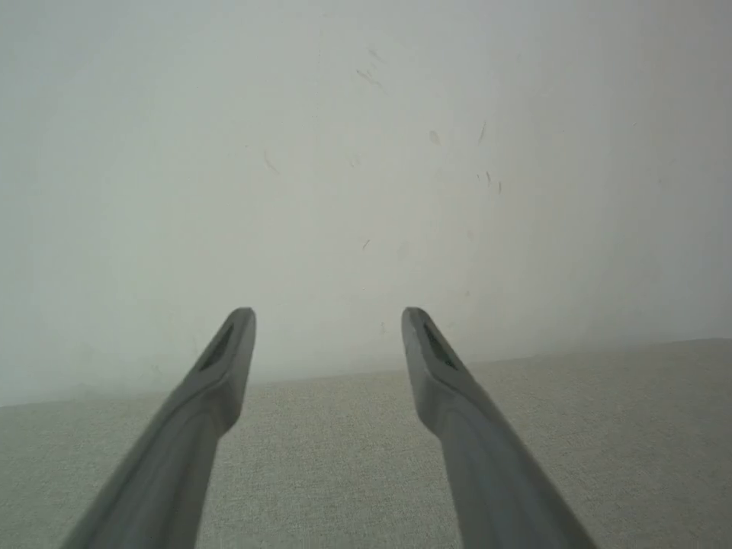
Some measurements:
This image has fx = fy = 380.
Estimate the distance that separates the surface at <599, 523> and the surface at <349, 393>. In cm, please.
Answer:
21.0 cm
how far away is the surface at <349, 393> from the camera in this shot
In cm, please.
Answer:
36.7 cm
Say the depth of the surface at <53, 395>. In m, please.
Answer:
0.493 m
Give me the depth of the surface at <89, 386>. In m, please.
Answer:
0.498 m
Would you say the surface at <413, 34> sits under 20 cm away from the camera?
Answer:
nope
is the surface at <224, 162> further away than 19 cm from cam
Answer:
yep
